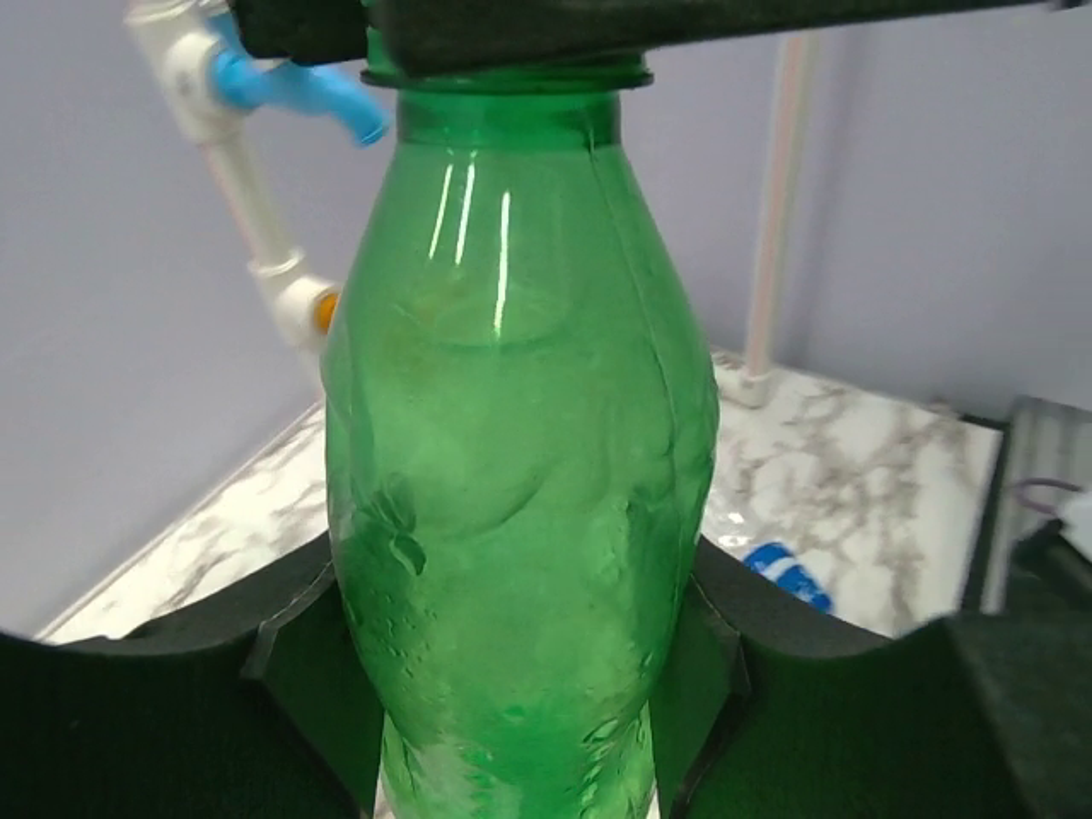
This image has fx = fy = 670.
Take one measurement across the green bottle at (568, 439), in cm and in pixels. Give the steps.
Real size ≈ 5.1 cm
Endpoints: (327, 448), (716, 435)
Size in the image = sqrt((716 - 327)^2 + (448 - 435)^2) = 389 px
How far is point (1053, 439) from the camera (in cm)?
68.6
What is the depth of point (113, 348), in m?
0.619
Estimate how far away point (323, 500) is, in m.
0.722
